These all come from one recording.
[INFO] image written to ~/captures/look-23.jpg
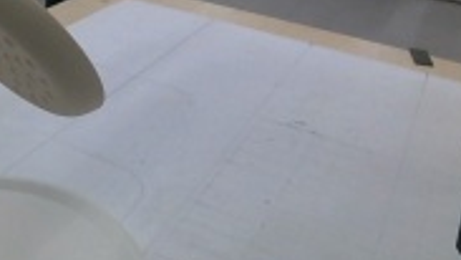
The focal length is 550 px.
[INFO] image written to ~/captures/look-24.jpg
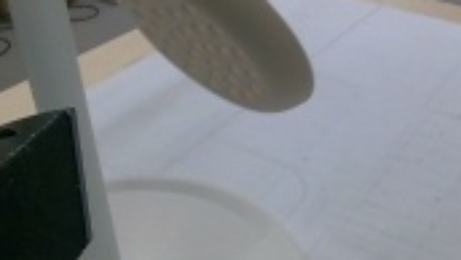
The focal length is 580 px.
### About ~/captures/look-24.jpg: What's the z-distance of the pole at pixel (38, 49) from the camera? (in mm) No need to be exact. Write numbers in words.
Two hundred eighteen millimetres.

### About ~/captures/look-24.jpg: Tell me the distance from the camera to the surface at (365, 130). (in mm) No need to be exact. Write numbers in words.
Four hundred fifty-four millimetres.

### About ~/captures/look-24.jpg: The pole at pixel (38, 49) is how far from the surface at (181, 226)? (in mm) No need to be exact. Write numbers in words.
One hundred sixty-nine millimetres.

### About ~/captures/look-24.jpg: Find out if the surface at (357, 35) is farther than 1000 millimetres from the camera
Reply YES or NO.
NO.

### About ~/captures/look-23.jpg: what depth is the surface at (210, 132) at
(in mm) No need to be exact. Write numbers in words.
Four hundred seventy millimetres.

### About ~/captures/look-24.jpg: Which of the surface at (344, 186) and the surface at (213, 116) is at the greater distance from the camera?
The surface at (213, 116).

